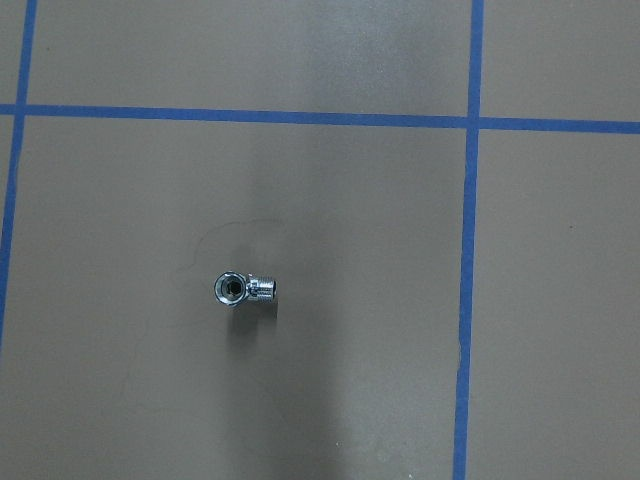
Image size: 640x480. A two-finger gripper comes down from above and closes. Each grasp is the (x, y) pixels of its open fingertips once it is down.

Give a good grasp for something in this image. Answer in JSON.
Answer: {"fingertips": [[245, 317], [255, 259]]}

